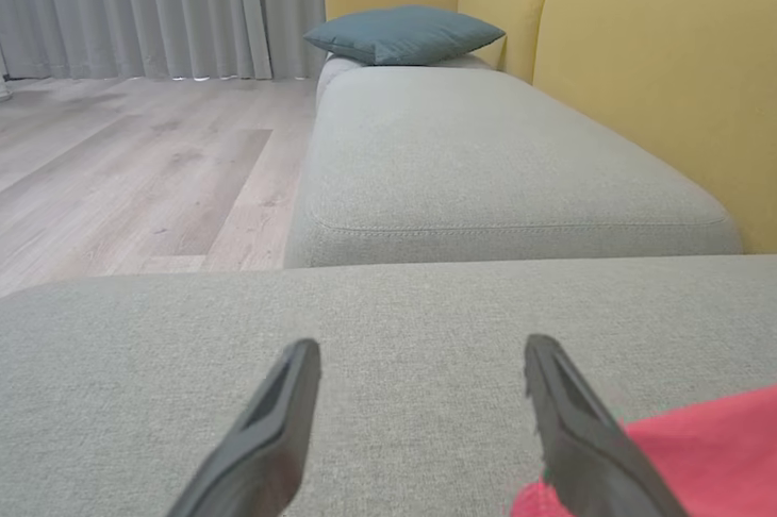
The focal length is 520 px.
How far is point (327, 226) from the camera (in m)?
0.59
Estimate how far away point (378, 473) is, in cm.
22.9
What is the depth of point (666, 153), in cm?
85.1
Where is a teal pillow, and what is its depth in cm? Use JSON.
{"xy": [407, 33], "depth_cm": 153.0}
